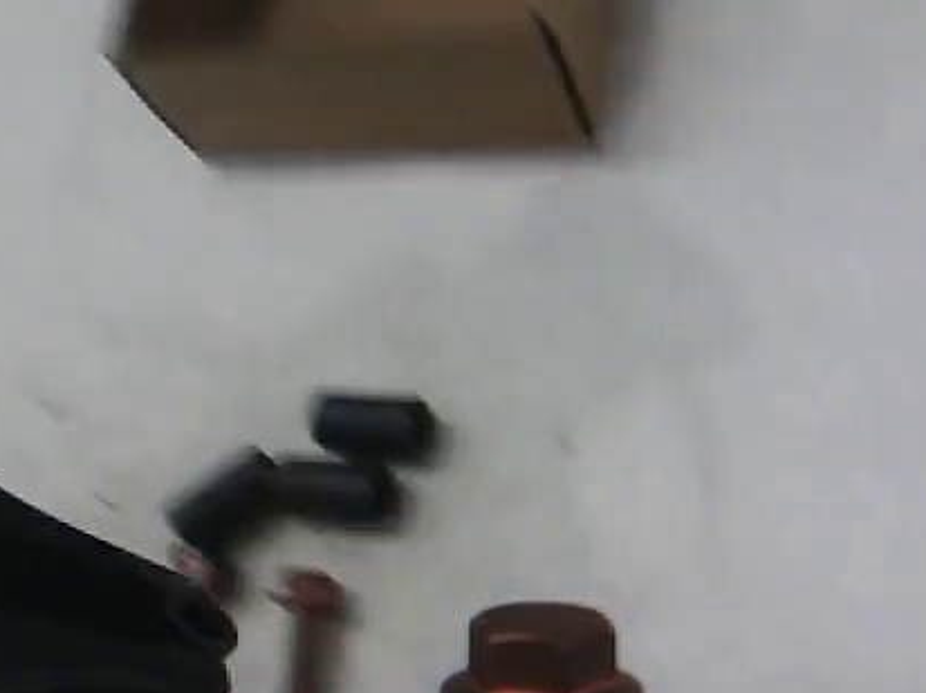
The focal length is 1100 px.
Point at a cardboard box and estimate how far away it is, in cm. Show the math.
Position in the image: (247, 77)
Endpoints: (126, 78), (604, 78)
Apparent size = 604 - 126 = 478 px
True size ~ 15.2 cm
Distance = focal length * true size / apparent size = 1100 * 15.2 / 478 = 35.0 cm
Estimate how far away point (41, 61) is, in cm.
42.6
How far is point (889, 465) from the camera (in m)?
0.288
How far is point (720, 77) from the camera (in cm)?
33.9
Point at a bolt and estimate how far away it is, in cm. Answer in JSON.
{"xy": [308, 595], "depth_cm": 31.7}
